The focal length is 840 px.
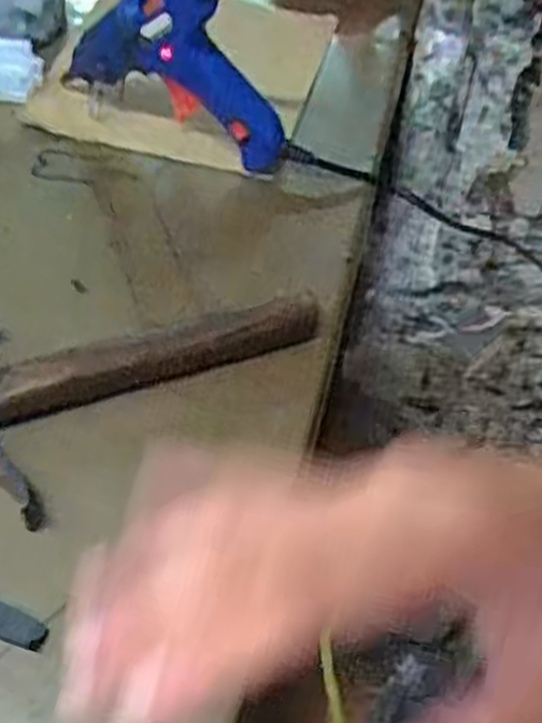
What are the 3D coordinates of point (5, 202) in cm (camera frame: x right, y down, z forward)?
(-15.3, -8.8, 49.4)

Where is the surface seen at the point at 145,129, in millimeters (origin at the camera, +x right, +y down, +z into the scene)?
(-78, -134, 536)

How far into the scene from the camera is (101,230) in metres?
0.47

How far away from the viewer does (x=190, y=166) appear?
1.713 feet

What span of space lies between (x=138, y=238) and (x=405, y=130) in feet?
0.77

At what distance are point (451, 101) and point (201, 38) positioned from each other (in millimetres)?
187

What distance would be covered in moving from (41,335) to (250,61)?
327mm

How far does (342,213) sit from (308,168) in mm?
36

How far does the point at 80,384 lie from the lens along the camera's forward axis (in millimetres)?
385

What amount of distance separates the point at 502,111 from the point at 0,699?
0.42 meters

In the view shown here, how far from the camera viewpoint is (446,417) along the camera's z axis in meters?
0.72

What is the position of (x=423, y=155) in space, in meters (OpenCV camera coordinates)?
(0.098, -0.131, 0.624)

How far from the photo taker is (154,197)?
0.50 meters

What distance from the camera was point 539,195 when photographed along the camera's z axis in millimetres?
553

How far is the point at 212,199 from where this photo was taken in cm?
50.1

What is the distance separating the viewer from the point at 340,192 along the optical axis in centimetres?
49.7

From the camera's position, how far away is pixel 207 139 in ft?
1.73

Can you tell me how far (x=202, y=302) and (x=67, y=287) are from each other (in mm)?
73
